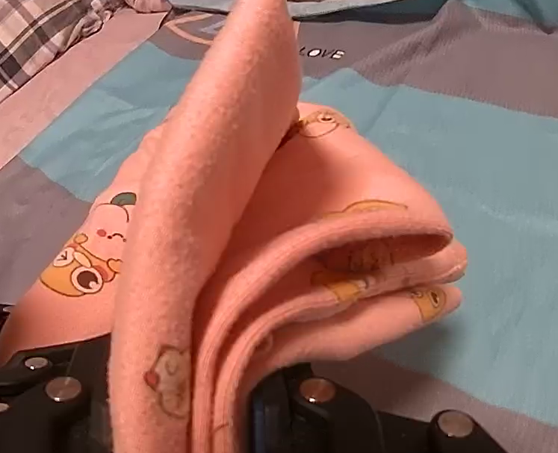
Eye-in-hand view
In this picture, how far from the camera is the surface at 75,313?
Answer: ~137 mm.
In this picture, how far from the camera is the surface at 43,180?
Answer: ~433 mm.
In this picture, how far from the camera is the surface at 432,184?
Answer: ~311 mm.
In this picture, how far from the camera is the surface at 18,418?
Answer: ~66 mm.
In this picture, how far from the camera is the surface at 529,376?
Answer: ~203 mm.
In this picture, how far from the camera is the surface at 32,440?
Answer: ~61 mm.
